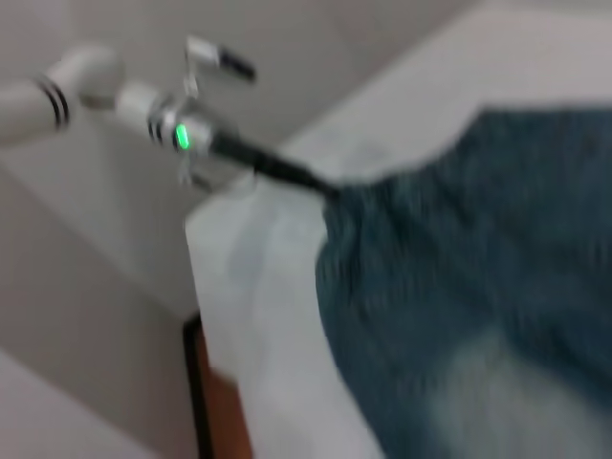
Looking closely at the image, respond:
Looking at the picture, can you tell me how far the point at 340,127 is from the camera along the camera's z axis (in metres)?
0.853

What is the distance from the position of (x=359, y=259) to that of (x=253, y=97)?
86.6cm

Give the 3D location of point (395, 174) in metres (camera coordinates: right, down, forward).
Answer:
(0.094, -0.064, 0.654)

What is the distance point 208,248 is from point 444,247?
39.8cm

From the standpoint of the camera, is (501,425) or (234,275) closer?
(501,425)

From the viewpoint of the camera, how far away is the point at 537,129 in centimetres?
56.6

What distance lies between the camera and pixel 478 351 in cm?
41.0

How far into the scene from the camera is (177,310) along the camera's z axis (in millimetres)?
1873

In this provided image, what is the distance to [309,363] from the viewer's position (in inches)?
20.01

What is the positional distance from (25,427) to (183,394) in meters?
0.662

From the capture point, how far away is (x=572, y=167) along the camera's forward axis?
19.53 inches

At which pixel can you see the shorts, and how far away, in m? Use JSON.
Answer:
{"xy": [478, 288], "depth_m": 0.455}

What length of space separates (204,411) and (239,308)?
116.1 centimetres

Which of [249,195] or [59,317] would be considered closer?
[249,195]

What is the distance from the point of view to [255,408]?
0.509m

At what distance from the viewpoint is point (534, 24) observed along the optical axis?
0.738 metres

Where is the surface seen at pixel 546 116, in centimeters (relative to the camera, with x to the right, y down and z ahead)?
(22.9, -11.3, 57.3)
